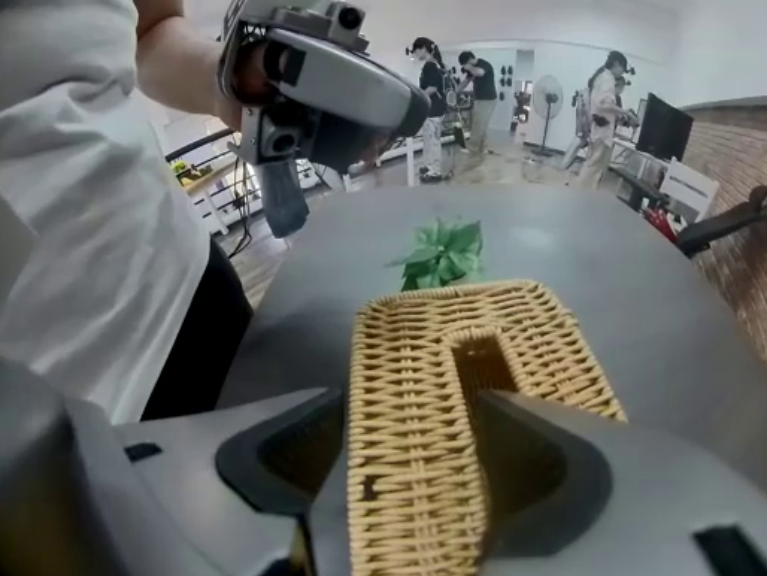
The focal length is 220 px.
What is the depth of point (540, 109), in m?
3.332
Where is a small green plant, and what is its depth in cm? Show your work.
Position in the image: (442, 251)
Opposite edges: (398, 258), (483, 248)
Size in the image = sqrt((483 - 398)^2 + (258 - 248)^2) = 86 px
Real size: about 8.6 cm
Depth = focal length * real size / size in the image = 220 * 8.6 / 86 = 22.0 cm
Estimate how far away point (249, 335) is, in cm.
24.0
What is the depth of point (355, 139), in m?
0.145
